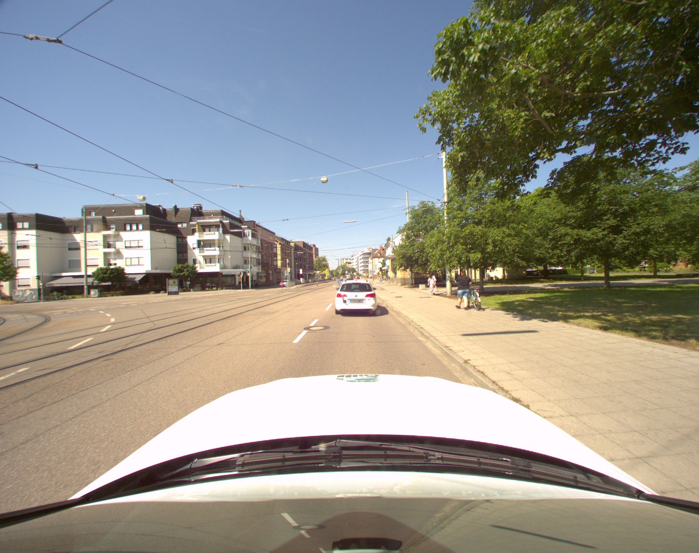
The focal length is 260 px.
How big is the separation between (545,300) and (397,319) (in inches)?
279

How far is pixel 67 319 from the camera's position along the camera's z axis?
13184mm

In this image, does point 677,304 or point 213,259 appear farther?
point 213,259

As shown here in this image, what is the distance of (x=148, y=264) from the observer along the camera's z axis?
137 feet

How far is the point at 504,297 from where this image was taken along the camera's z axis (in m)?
13.4

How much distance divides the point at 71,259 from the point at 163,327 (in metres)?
50.4

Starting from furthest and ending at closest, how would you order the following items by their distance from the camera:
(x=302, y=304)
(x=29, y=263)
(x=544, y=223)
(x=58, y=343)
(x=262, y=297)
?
(x=29, y=263) > (x=262, y=297) > (x=544, y=223) > (x=302, y=304) > (x=58, y=343)

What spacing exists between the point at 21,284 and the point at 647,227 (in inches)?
2736

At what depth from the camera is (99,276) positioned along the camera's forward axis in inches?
1426

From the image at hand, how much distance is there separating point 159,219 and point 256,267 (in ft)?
59.5

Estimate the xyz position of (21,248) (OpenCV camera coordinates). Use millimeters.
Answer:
(-49463, -3876, 38805)

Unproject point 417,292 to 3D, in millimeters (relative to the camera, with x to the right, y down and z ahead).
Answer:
(5299, 1462, 21820)

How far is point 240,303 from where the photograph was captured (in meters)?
19.1

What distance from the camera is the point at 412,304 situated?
519 inches

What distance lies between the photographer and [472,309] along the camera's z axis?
10074 millimetres

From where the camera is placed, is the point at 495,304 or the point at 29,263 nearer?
the point at 495,304

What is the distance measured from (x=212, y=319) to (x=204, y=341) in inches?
192

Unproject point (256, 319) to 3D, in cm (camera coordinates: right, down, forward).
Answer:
(-395, 177, 1059)

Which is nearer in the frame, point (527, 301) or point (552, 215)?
point (527, 301)

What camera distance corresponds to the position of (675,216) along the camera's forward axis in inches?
581

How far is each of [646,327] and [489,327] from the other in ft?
10.5

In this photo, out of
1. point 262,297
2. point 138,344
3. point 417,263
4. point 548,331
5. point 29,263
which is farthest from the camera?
point 29,263

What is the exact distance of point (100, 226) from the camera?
41500 mm
